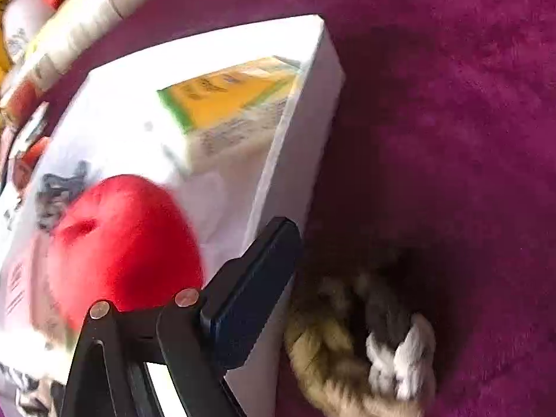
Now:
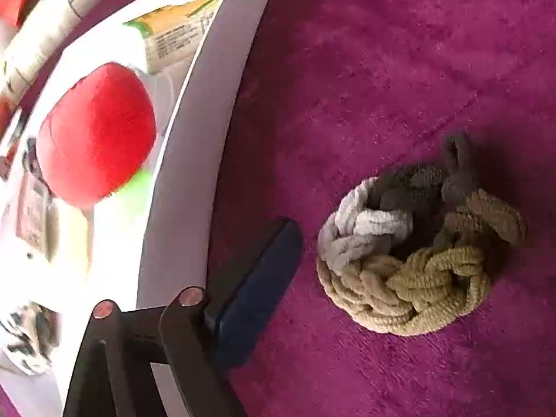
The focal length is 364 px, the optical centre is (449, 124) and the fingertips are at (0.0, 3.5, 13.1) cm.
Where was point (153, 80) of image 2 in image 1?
[198, 183]
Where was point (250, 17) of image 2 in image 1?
[324, 112]
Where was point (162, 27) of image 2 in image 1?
[209, 119]
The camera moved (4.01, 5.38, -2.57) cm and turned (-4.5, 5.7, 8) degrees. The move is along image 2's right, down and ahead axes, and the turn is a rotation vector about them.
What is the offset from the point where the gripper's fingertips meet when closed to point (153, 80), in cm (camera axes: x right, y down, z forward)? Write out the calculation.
Match in image 1: (198, 183)
Lens distortion: too large to triangulate
Depth by eye ≈ 14.2 cm
Right of the camera ≈ -15.4 cm
Down from the camera ≈ -2.3 cm
From the fingertips = (right, down, depth) - fingertips = (-15.4, -2.3, 14.2) - (0.0, 3.5, 13.1) = (-15.4, -5.8, 1.1) cm
Between the fingers? no
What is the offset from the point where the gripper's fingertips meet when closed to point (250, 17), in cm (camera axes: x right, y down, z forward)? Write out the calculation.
Match in image 1: (324, 112)
Lens distortion: too large to triangulate
Depth by eye ≈ 18.8 cm
Right of the camera ≈ -11.9 cm
Down from the camera ≈ -6.4 cm
From the fingertips = (right, down, depth) - fingertips = (-11.9, -6.4, 18.8) - (0.0, 3.5, 13.1) = (-11.9, -9.9, 5.7) cm
Between the fingers? no
